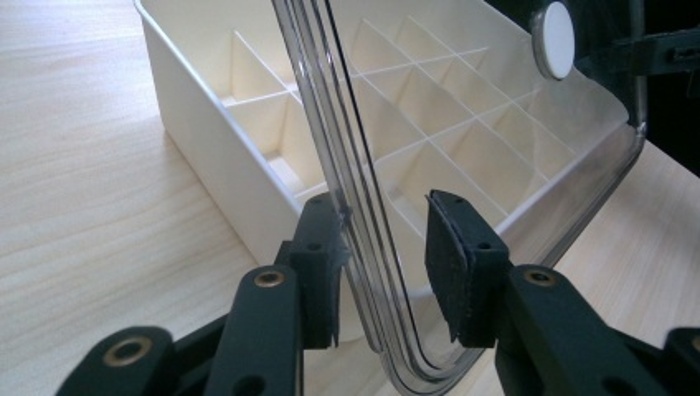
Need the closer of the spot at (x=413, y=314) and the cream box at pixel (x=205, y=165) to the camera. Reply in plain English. Of the cream box at pixel (x=205, y=165) and the spot at (x=413, y=314), the one nearer the lens is the spot at (x=413, y=314).
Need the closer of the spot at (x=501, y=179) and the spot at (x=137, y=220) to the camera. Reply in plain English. Of the spot at (x=137, y=220) and the spot at (x=501, y=179), the one nearer the lens is the spot at (x=137, y=220).
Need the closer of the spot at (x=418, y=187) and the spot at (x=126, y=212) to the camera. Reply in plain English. Of the spot at (x=126, y=212) and the spot at (x=418, y=187), the one nearer the lens is the spot at (x=126, y=212).
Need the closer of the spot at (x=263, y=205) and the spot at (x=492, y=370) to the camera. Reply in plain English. Of the spot at (x=492, y=370) and the spot at (x=263, y=205), the one nearer the lens is the spot at (x=263, y=205).
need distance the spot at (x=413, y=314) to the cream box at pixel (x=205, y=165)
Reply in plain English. The 3D distance between the spot at (x=413, y=314) and the cream box at pixel (x=205, y=165) comes to 131 mm.
